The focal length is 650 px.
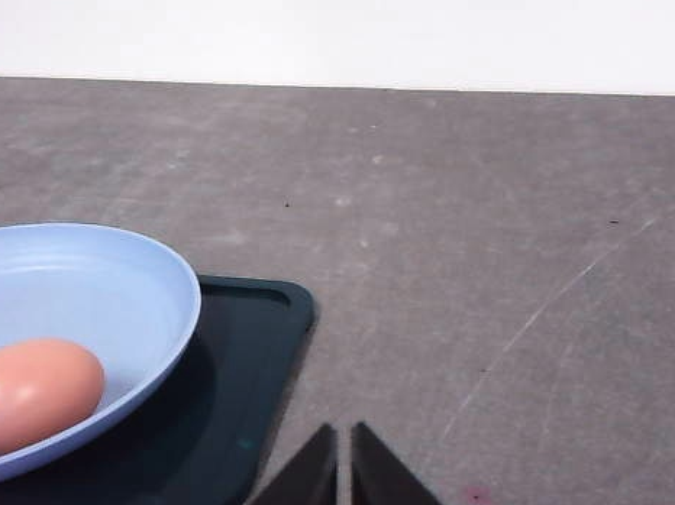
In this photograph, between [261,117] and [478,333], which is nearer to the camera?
[478,333]

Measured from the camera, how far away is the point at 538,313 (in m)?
0.36

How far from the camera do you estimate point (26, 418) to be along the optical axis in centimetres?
24.6

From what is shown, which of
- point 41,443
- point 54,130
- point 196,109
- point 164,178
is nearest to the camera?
point 41,443

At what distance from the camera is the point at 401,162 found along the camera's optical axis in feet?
1.80

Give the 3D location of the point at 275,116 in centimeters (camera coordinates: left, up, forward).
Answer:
(6.1, 13.4, 65.4)

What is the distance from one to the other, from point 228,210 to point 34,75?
1.482 feet

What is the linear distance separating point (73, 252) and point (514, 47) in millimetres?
503

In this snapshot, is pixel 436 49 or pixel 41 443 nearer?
pixel 41 443

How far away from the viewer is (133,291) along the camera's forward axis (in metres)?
0.36

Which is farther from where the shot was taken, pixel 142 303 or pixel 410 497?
pixel 142 303

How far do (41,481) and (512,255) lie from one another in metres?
0.29

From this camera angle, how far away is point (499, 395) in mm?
304

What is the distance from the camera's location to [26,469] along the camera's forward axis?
0.24 meters

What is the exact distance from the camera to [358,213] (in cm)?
47.0

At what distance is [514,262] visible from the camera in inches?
16.03

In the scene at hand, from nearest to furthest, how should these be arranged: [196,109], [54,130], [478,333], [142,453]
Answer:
[142,453] < [478,333] < [54,130] < [196,109]

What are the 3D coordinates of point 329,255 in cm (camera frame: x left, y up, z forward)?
(0.5, -0.2, 42.0)

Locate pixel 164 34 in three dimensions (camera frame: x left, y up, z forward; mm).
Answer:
(191, 241, 741)

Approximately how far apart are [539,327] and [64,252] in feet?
0.90

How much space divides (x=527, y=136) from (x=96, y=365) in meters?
0.45

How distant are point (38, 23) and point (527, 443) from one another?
720 mm

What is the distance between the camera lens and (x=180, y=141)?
0.60m
